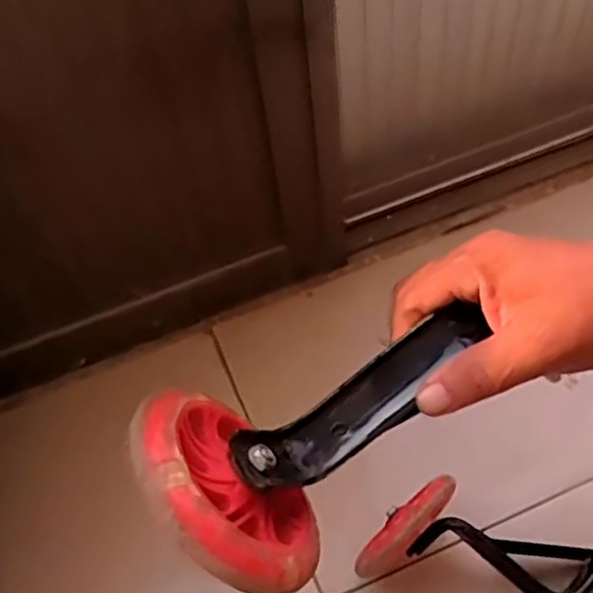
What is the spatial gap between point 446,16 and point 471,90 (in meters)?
0.148

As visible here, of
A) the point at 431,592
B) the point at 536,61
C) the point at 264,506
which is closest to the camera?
the point at 264,506

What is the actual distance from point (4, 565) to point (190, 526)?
487mm

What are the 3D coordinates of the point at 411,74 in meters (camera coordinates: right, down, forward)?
(0.131, -0.250, 0.833)

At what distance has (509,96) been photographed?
95.4cm

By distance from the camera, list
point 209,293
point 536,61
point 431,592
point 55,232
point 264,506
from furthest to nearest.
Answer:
point 536,61
point 209,293
point 55,232
point 431,592
point 264,506

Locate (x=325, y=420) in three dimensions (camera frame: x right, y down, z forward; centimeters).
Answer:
(1.5, 6.3, 36.3)

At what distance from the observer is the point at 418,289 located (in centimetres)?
34.5

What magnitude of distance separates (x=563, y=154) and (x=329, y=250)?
0.321 metres

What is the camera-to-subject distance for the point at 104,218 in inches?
27.03

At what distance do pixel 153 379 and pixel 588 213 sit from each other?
0.551 m

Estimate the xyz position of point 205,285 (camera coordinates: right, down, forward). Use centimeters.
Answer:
(-9.6, -1.1, 76.9)

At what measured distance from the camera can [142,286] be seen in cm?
73.8

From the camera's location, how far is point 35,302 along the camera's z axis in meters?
0.724

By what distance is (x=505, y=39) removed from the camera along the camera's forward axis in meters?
0.853

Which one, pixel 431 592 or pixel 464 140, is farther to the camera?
pixel 464 140

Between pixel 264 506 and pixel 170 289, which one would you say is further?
pixel 170 289

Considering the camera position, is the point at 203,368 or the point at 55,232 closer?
the point at 55,232

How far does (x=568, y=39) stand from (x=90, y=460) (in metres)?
0.744

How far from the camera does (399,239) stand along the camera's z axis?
836 mm

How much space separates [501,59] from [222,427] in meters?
0.688

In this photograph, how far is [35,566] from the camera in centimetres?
69.0

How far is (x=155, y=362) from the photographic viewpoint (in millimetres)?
794
